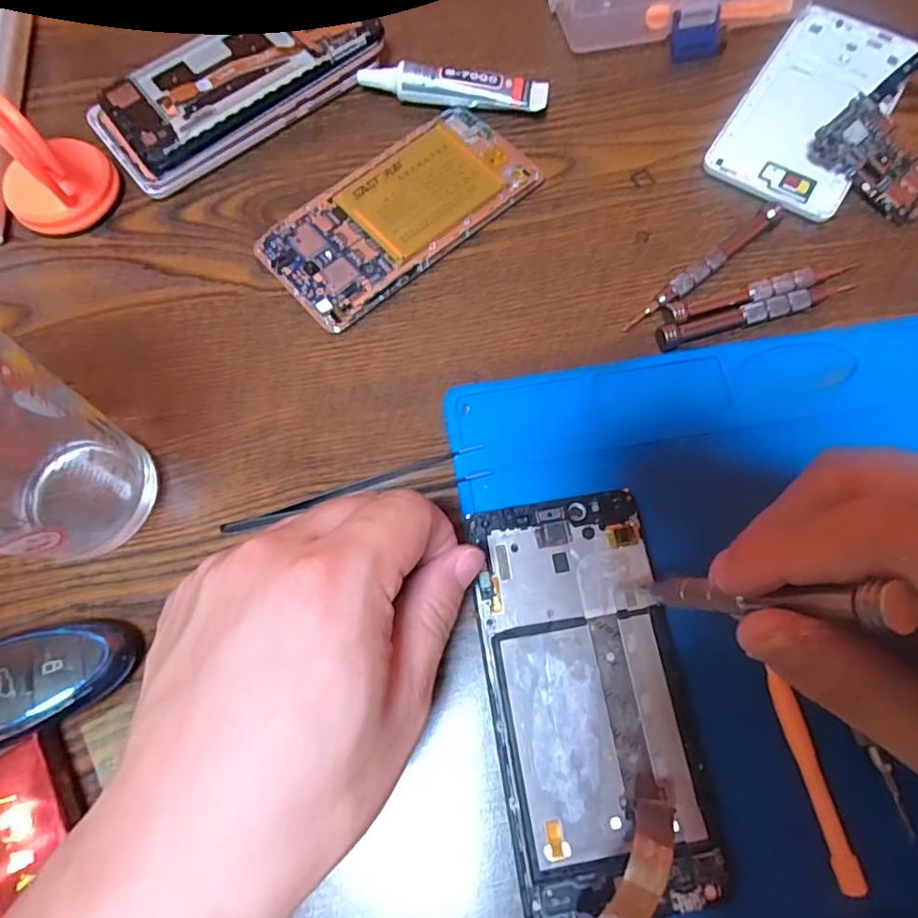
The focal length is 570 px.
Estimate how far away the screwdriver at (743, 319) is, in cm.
27.3
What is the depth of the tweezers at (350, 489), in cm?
24.8
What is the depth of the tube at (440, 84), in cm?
31.8
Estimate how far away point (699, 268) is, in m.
0.277
